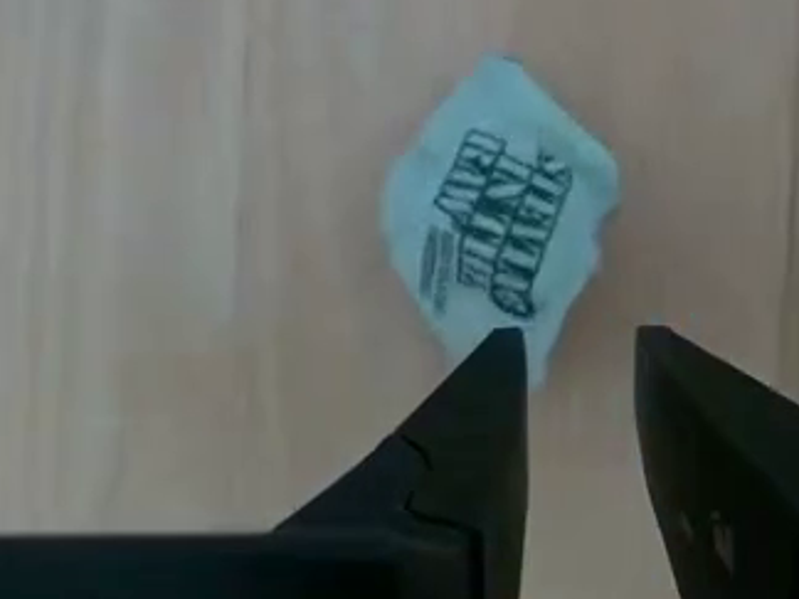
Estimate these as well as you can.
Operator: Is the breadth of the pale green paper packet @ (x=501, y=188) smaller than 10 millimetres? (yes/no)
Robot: No.
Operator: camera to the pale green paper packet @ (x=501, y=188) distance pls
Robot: 128 millimetres.
